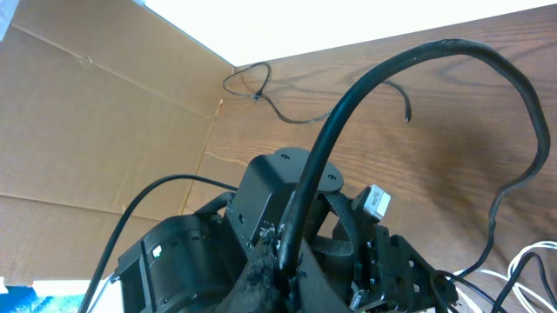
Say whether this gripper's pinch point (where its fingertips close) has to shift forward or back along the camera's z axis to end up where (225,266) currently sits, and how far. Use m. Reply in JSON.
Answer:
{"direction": "forward", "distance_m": 0.103}

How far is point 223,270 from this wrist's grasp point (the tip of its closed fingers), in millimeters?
112

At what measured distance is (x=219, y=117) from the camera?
101.9cm

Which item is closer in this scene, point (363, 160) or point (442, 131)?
point (442, 131)

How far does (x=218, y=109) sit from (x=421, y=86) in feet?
2.306

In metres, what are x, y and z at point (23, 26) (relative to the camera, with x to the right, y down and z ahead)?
(-0.596, -0.304, 0.663)

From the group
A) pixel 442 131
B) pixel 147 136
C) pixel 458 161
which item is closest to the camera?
pixel 458 161

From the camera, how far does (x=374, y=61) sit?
0.631 m

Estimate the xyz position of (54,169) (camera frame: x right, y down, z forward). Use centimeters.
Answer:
(-58.2, 3.9, 73.5)

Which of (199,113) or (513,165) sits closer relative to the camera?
(513,165)

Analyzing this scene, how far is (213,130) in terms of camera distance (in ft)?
3.342

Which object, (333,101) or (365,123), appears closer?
(365,123)

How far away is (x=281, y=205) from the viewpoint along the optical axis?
185 mm

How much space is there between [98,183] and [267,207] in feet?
2.640

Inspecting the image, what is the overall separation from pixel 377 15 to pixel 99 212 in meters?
0.891

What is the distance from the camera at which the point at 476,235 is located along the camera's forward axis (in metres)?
0.409

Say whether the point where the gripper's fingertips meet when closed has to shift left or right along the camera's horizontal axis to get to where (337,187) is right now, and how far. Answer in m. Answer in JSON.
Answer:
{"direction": "right", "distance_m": 0.044}

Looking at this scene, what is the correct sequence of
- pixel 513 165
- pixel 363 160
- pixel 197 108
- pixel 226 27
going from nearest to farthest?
pixel 513 165 < pixel 363 160 < pixel 226 27 < pixel 197 108

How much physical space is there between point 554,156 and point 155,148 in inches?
36.50

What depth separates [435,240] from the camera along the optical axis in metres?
0.442

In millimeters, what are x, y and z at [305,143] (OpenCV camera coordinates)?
(72, -28, 698)

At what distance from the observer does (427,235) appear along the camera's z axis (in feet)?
1.483

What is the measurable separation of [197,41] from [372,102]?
0.647 metres

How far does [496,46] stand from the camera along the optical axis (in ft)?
1.541

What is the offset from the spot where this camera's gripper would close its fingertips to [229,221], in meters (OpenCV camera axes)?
(-0.037, 0.018, 0.130)

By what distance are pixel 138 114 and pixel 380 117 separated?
2.271 ft

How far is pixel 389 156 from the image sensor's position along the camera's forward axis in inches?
21.21
